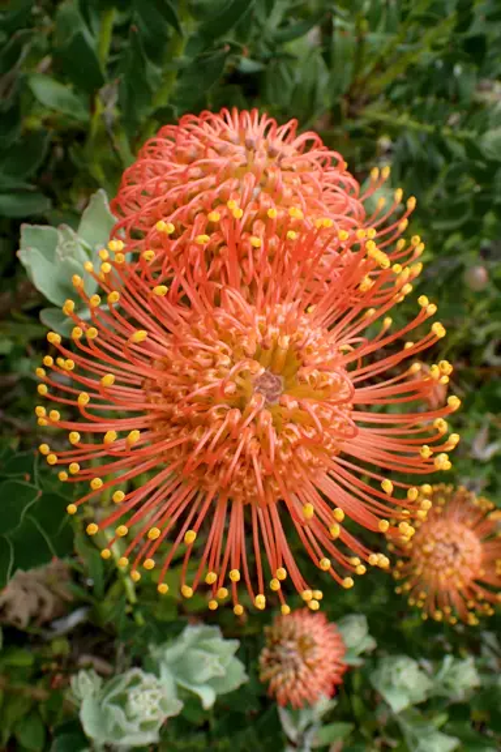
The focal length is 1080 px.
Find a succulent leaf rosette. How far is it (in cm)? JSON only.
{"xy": [124, 708], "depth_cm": 31.2}
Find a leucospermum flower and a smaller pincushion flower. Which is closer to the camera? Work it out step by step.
Leucospermum flower: pixel (248, 406), depth ≈ 25.6 cm
Smaller pincushion flower: pixel (302, 658), depth ≈ 34.4 cm
Comparison: 25.6 < 34.4
Closer: leucospermum flower
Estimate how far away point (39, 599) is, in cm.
35.4
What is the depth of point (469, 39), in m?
0.376
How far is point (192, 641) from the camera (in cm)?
32.9
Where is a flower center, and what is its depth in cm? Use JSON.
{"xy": [249, 402], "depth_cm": 25.8}
